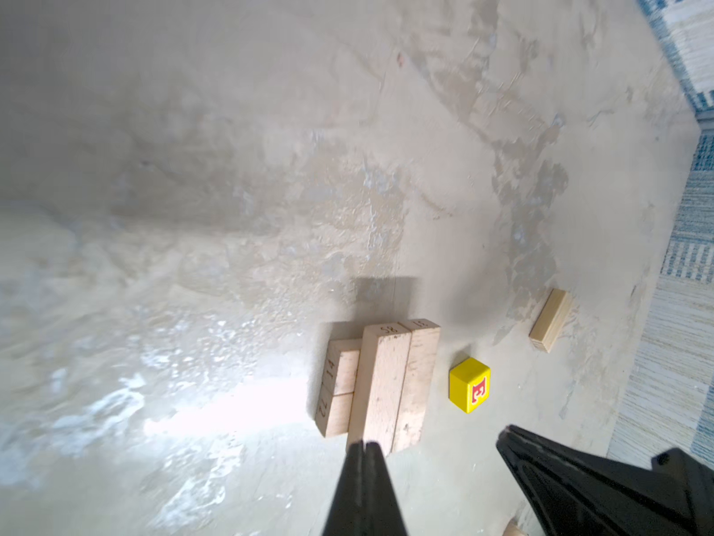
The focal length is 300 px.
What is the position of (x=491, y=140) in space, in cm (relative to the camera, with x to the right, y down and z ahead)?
(10.1, -9.0, 21.9)

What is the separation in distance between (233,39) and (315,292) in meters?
0.11

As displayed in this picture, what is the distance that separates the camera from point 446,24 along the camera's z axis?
175mm

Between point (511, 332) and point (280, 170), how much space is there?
26.3cm

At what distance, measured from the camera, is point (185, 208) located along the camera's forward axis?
4.95 inches

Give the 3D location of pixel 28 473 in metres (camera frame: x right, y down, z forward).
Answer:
(-0.123, 0.073, 0.119)

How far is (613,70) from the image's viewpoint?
30.0 cm

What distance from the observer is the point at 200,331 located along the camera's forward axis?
14.0 cm

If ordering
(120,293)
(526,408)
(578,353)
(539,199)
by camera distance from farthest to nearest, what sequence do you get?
(578,353)
(526,408)
(539,199)
(120,293)

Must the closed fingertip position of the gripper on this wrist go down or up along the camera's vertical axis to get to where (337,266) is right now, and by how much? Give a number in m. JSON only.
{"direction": "up", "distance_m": 0.049}

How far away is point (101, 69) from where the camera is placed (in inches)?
4.08

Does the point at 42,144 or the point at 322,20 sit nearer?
the point at 42,144

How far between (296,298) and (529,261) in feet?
0.77

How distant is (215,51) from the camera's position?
11.9 cm

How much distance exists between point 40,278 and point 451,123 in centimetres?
21.4

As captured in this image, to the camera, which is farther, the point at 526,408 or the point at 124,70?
the point at 526,408

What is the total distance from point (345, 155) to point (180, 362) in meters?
0.12

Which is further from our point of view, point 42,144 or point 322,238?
point 322,238

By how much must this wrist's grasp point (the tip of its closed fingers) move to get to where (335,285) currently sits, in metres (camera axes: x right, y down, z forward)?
(-0.014, -0.039, 0.077)

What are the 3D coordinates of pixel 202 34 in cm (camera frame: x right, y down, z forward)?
(-6.0, -8.5, 11.6)

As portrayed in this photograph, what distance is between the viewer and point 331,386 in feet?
0.57

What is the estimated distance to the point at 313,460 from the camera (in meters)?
0.19

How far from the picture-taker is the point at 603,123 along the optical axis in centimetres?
31.2

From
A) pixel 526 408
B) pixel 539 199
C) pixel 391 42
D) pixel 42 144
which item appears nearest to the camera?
pixel 42 144

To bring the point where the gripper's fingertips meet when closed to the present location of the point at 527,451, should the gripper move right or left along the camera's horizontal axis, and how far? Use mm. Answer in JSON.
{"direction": "right", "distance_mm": 93}

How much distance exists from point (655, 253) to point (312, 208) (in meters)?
0.67

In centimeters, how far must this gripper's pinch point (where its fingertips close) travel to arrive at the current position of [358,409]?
8.3
